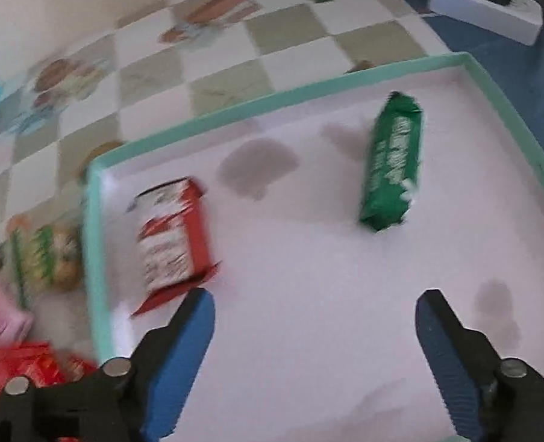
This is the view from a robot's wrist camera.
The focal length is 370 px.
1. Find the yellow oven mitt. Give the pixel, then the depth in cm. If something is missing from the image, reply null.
null
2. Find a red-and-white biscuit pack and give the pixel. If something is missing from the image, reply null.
(x=173, y=235)
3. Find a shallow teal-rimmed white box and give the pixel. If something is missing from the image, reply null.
(x=534, y=157)
